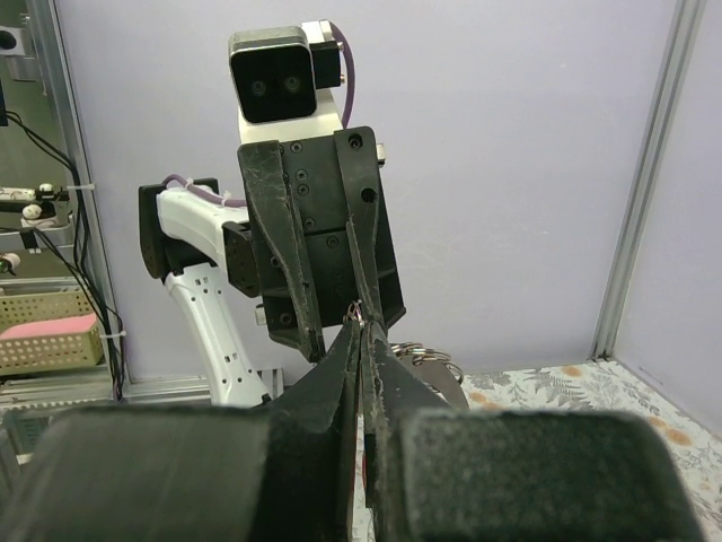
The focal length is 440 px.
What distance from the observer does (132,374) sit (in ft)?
2.710

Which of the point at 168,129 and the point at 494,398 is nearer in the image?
the point at 168,129

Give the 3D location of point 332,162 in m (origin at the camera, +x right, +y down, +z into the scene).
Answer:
(-0.017, -0.058, 0.226)

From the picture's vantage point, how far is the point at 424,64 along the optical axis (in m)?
0.726

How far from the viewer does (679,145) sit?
0.798 metres

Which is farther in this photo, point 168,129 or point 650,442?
point 168,129

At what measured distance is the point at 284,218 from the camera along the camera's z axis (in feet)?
0.670

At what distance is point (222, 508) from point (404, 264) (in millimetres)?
828

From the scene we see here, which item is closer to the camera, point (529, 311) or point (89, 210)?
point (89, 210)

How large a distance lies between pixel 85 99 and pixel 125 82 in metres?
0.065

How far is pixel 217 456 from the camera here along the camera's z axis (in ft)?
0.105

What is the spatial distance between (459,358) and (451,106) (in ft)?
1.684

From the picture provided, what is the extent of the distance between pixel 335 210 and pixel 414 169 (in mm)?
592

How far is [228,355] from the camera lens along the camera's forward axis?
1.774 feet

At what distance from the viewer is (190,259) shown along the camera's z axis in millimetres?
544

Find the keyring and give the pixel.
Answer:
(428, 357)

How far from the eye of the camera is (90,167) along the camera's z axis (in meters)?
0.682

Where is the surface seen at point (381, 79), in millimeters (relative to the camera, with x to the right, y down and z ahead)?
(28, -323, 723)
